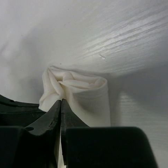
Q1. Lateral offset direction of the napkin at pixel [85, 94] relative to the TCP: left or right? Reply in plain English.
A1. That's right.

